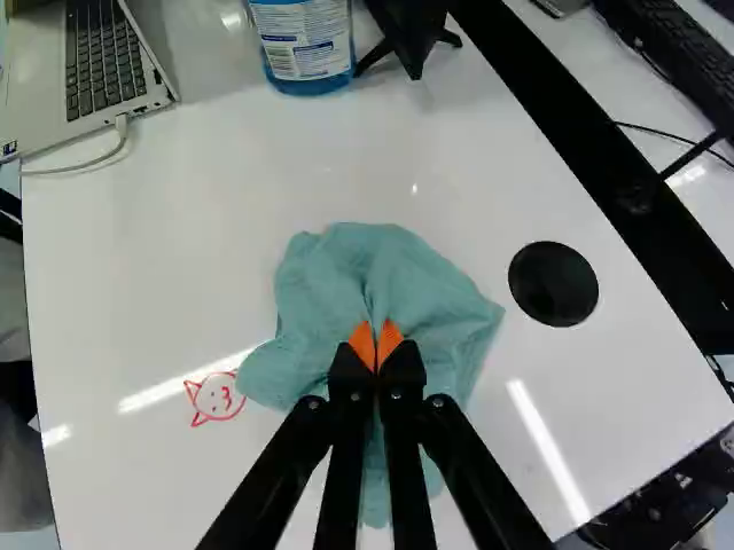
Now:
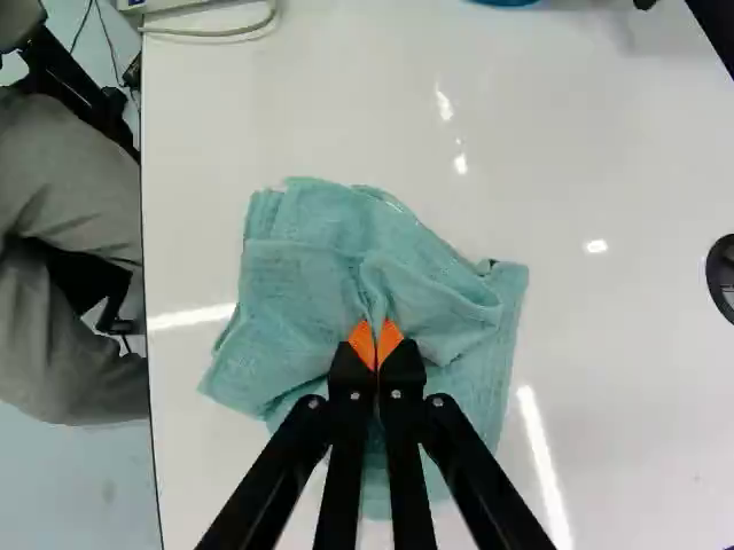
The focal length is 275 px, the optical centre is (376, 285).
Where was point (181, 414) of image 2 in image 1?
[73, 502]
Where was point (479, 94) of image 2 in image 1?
[305, 174]
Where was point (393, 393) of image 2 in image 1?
moved
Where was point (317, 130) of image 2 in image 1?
[169, 231]
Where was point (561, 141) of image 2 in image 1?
[375, 200]
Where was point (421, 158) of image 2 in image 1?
[259, 238]
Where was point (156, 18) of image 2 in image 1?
[30, 161]
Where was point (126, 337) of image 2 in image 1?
hidden
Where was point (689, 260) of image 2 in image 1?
[491, 276]
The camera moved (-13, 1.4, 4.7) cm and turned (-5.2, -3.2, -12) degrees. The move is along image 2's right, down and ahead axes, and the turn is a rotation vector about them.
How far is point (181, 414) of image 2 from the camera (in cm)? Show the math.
Match in image 1: (73, 502)
Lens distortion: too large to triangulate
Depth ≈ 19.7 cm
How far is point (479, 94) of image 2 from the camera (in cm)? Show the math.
Match in image 1: (305, 174)
Lens distortion: small
With the camera's turn undone = (305, 174) rotated by (5.2, 3.2, 12) degrees = (346, 134)
Shift in x = 346 - 479 = -133 px
Pixels from centre = 346 - 376 = -30 px
Depth = (focal length × move right - pixels from centre × move ahead) / shift = (275 × (-13) - (-30) × 4.7) / (-133) = (-3575 - (-141)) / (-133) = -3434 / (-133) = 25.8 cm
